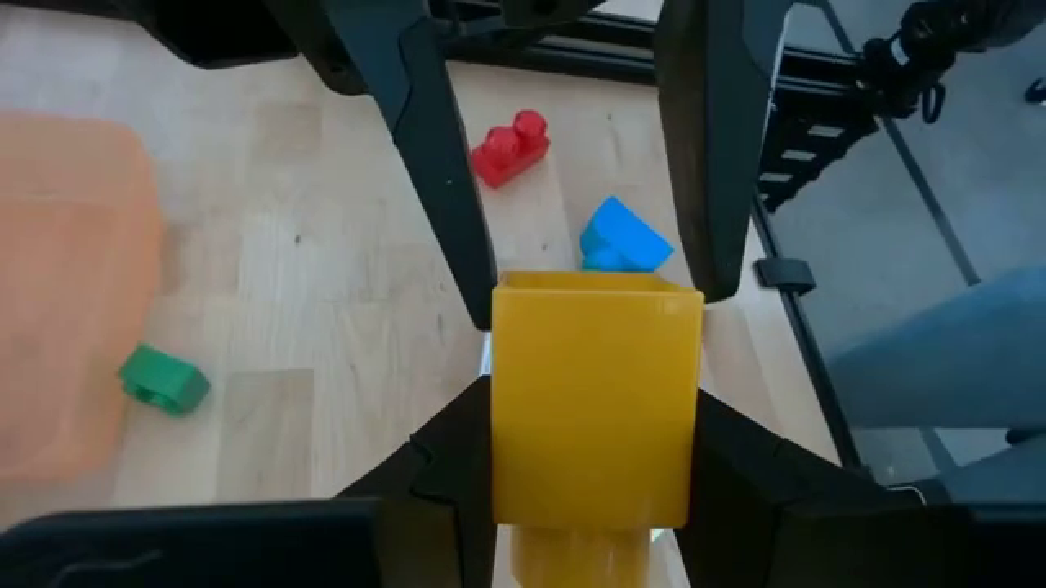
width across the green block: 28 millimeters
